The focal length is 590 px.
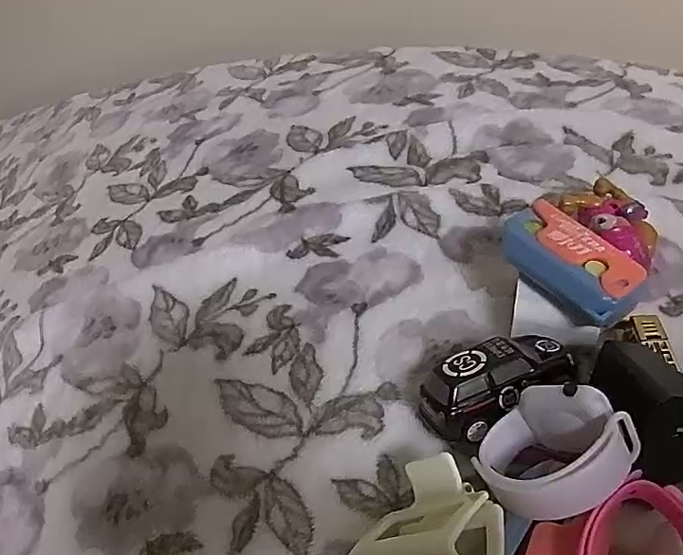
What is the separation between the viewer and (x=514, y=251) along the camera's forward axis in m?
0.264

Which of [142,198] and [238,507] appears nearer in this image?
[238,507]

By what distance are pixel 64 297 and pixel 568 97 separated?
0.407m

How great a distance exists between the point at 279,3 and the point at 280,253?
13.77 inches

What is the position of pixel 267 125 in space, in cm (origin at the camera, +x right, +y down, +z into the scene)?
(-6.3, -12.9, 47.8)

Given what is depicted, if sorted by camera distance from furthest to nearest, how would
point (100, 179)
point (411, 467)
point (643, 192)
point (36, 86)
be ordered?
point (36, 86) → point (100, 179) → point (643, 192) → point (411, 467)

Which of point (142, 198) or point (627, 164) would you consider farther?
point (142, 198)

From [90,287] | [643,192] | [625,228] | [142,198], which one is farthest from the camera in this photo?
[142,198]

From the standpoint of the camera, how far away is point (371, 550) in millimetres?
192

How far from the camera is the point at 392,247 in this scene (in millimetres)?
340

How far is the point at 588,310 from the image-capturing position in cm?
23.5

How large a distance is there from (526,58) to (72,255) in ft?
1.356

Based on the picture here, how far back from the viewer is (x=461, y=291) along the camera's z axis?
307 millimetres

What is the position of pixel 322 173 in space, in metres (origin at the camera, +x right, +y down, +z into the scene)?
(-0.014, -0.074, 0.405)

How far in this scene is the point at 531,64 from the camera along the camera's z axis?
19.21 inches

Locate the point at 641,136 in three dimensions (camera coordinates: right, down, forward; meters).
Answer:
(0.213, -0.118, 0.386)

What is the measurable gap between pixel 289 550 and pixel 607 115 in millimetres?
376

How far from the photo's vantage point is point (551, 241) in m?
0.257

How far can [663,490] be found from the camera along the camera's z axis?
17.6cm

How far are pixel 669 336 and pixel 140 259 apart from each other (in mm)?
327

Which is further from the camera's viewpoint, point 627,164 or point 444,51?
point 444,51

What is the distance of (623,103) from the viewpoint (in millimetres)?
423

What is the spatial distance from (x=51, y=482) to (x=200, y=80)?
450 mm
